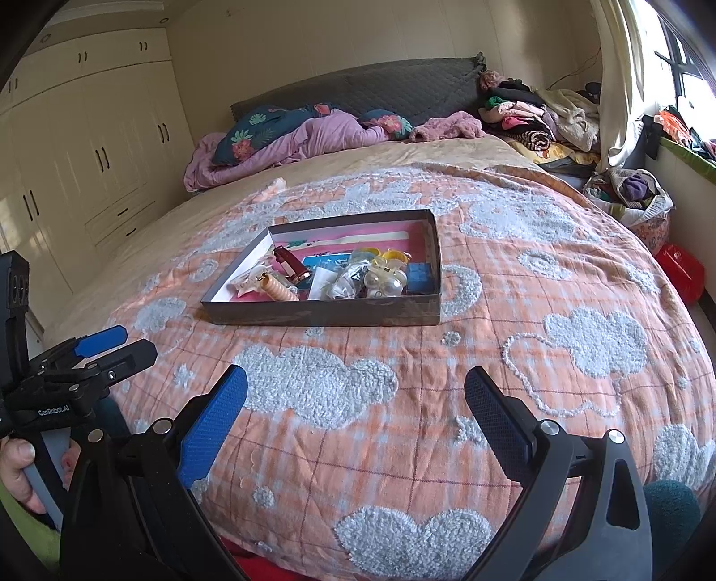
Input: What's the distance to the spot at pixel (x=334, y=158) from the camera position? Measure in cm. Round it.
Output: 125
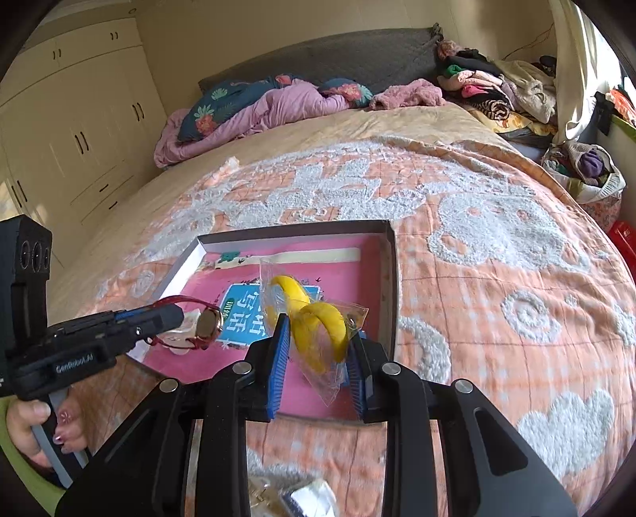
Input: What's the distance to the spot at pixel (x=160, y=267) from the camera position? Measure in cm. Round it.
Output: 38
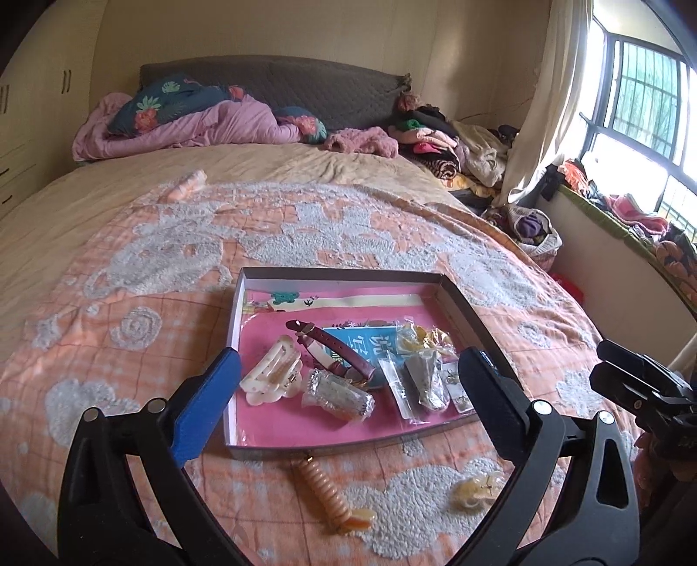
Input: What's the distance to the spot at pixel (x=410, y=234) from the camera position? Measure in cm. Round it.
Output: 60
